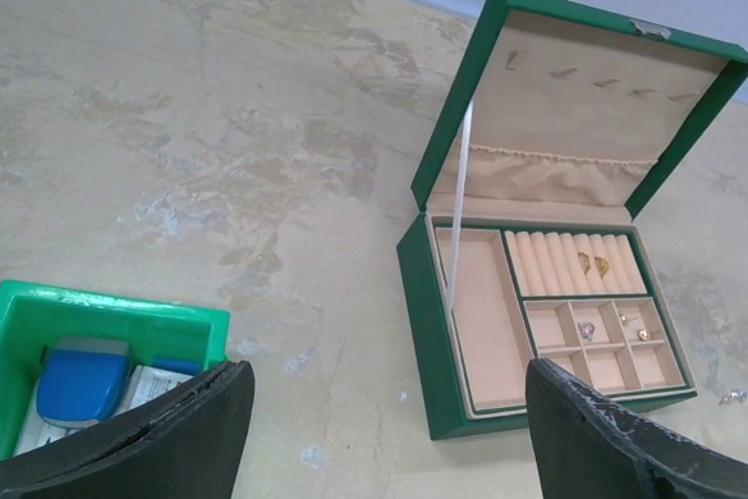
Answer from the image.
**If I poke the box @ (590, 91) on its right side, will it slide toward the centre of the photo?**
yes

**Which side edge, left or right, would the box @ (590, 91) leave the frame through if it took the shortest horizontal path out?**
right

